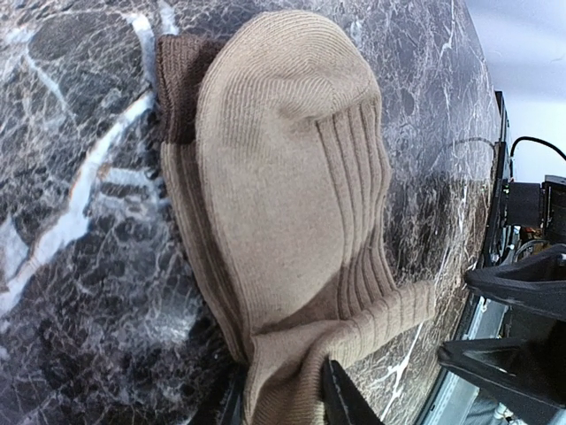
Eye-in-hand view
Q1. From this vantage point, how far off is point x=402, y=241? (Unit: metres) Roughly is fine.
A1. 0.16 metres

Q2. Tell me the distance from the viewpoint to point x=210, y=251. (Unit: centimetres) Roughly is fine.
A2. 8 centimetres

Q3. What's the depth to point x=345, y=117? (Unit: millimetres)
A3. 102 millimetres

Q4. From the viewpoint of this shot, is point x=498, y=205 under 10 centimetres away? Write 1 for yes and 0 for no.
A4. 0

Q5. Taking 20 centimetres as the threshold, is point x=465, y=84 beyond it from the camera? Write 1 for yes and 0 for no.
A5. 1

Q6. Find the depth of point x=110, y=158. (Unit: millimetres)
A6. 66 millimetres

